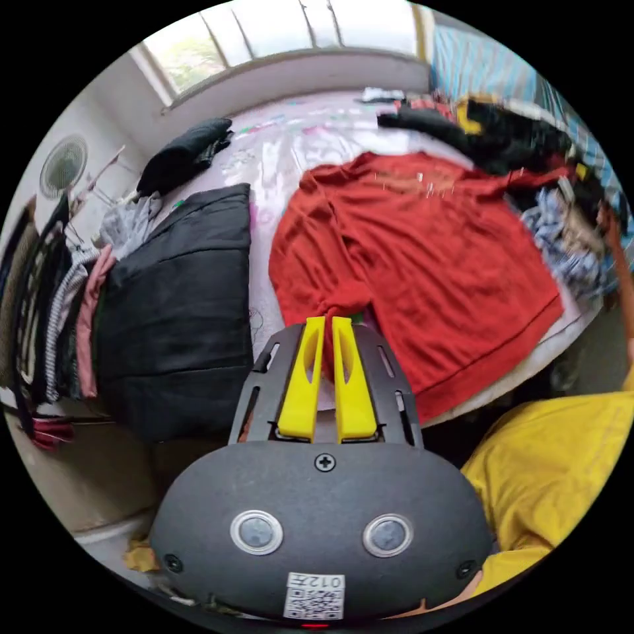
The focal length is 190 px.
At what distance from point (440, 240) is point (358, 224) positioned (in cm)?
21.7

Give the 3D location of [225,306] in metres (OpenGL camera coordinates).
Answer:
(-0.184, 0.030, -0.340)

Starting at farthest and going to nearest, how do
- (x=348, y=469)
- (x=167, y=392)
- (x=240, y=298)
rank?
(x=240, y=298)
(x=167, y=392)
(x=348, y=469)

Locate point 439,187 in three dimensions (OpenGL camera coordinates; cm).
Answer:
(40.4, 44.9, -44.2)

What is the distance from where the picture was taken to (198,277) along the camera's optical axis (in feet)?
1.11

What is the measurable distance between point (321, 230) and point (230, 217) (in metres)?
0.26

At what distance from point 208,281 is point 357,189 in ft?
1.55

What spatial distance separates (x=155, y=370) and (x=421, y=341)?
1.643 feet

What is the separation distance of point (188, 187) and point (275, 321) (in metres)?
0.93

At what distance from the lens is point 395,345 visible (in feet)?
1.07

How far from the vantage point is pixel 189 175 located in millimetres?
674

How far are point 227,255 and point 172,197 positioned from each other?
2.672 feet

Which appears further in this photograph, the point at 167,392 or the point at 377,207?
the point at 377,207

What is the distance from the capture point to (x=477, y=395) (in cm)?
29.5

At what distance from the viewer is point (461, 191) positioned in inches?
16.23

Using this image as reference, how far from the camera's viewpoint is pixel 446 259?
372 millimetres

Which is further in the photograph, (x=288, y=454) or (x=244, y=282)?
(x=244, y=282)

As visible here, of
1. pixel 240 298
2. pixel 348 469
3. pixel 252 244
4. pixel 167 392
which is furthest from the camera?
pixel 252 244

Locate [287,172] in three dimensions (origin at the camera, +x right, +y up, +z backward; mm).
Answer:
(-111, 538, -539)

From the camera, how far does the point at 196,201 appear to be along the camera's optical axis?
1.568 ft

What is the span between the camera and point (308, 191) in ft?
1.48

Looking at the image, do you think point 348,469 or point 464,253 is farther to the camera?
point 464,253

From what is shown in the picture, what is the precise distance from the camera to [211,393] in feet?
0.90
